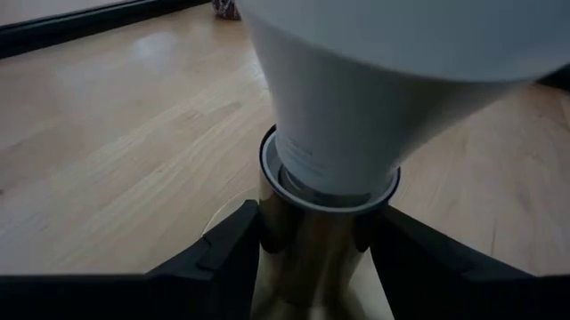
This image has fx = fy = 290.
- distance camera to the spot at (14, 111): 19 cm.
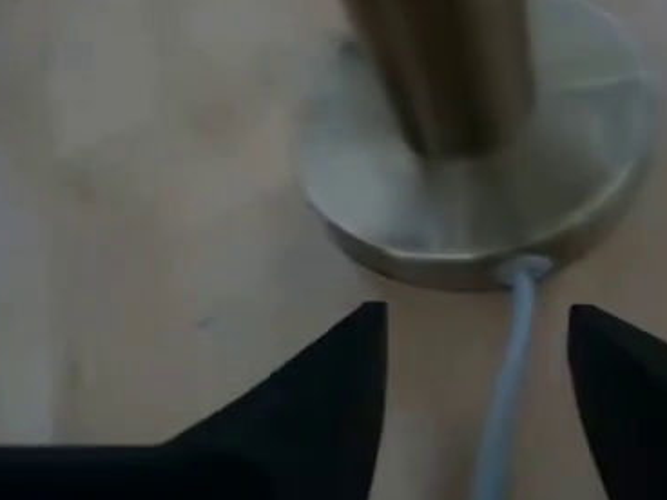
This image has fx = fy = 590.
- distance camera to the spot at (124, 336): 19 cm.
